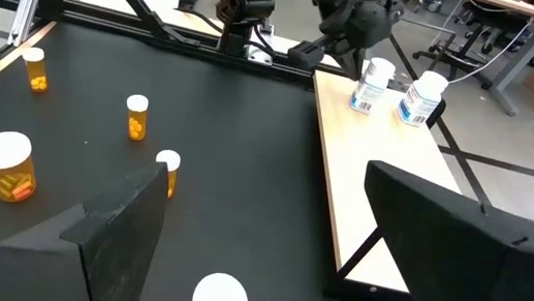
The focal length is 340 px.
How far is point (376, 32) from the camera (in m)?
0.438
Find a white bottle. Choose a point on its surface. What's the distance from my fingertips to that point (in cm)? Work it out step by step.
Where the fingertips would meet: pixel (266, 172), depth ≈ 10.9 cm
White bottle: pixel (380, 71), depth ≈ 51.9 cm
Ahead = object depth - fingertip depth = 51.9 - 10.9 = 41.0 cm
Right of the fingertips ≈ 21.9 cm
Down from the fingertips ≈ -8.7 cm
Straight-line distance = √(ahead² + right² + down²) = √(41.0² + 21.9² + (-8.7)²) = 47.3 cm
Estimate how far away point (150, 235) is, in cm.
8.8
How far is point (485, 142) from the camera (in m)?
2.222
